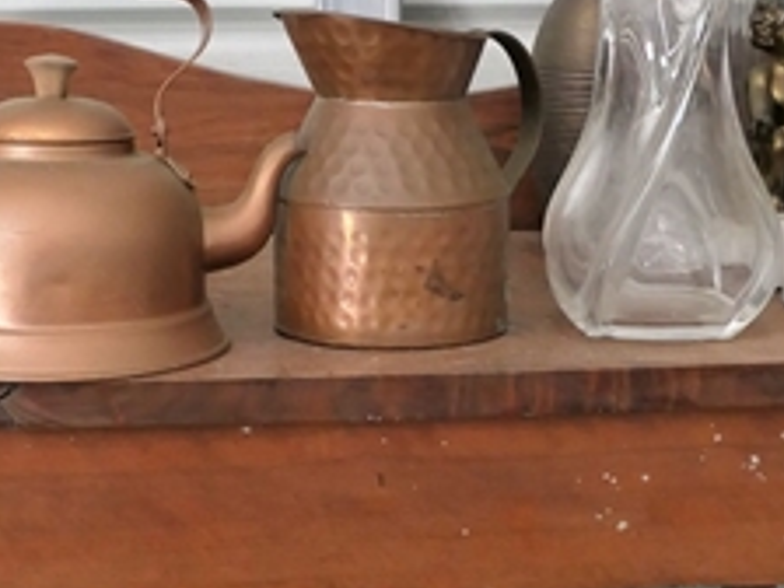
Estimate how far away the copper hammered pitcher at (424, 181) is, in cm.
88.5
